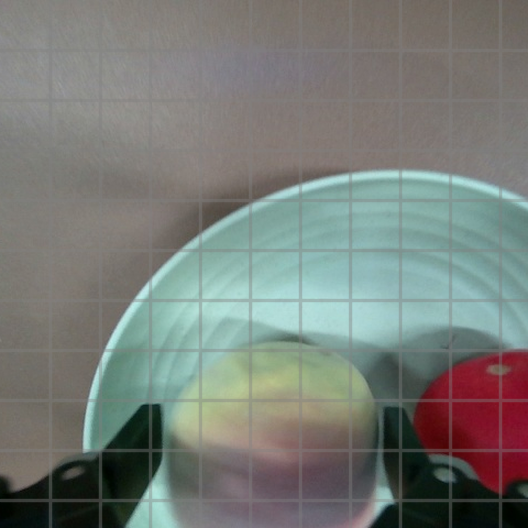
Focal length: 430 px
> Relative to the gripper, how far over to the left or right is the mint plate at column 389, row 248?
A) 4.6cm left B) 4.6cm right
B
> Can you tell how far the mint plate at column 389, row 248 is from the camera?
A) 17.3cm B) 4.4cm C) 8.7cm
A
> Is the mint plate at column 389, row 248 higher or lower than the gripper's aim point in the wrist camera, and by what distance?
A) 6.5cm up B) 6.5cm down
A
